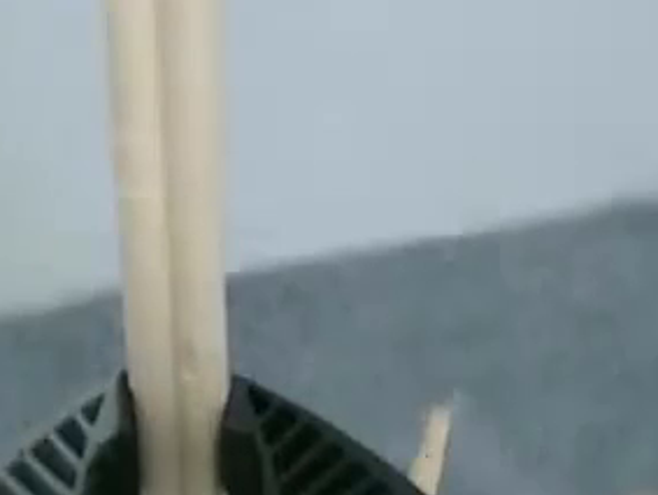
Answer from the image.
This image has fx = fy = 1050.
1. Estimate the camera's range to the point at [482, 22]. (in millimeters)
506 millimeters
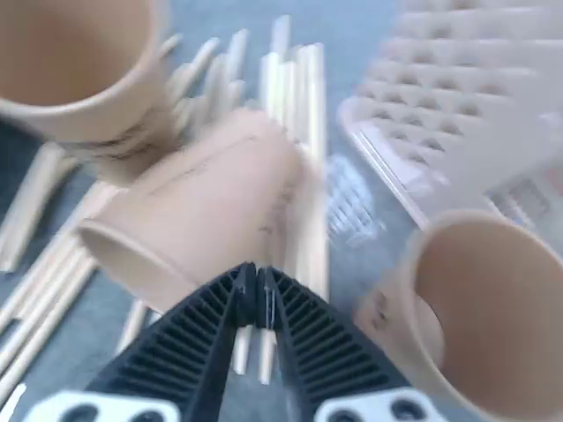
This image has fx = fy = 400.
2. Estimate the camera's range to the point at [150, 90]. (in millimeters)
138 millimeters
